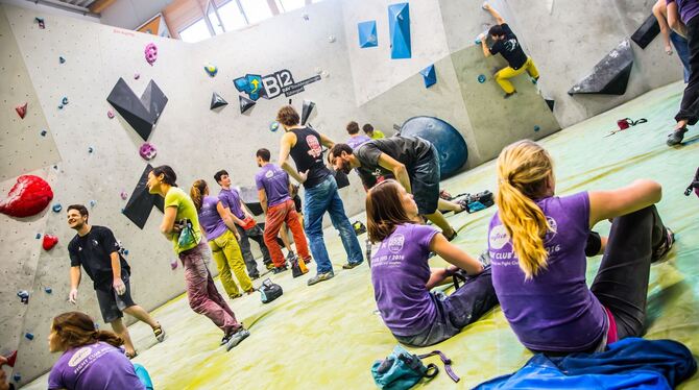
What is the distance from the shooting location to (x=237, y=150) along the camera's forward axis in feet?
28.8

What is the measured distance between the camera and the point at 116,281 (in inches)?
167

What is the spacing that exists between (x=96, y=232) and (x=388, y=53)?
6.35 metres

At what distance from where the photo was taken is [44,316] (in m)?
5.87

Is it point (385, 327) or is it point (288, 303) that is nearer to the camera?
point (385, 327)

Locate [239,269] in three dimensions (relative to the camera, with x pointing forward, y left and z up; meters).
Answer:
(5.18, 1.30, -0.88)

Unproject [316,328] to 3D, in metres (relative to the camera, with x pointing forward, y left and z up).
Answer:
(3.27, 0.25, -1.00)

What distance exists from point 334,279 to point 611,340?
309 centimetres

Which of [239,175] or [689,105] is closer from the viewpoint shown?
[689,105]

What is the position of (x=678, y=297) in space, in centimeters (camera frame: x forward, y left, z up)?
(174, -131, -41)

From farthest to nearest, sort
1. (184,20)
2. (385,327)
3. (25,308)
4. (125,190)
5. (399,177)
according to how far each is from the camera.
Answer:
(184,20) > (125,190) > (25,308) > (399,177) > (385,327)

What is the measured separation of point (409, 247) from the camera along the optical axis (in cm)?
223

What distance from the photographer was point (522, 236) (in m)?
1.46

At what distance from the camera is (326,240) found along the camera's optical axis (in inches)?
295

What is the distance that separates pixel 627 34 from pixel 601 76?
740 millimetres

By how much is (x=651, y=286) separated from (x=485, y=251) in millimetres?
1001

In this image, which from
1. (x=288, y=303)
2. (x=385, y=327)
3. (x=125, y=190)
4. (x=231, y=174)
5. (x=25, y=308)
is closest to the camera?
(x=385, y=327)

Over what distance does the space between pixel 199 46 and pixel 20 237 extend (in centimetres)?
472

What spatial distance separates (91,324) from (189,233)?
4.20 ft

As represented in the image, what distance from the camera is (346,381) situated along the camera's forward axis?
2.30 metres

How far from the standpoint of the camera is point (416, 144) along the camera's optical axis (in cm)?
383

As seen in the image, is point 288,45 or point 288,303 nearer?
point 288,303

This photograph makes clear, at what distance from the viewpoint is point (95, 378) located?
7.24 ft
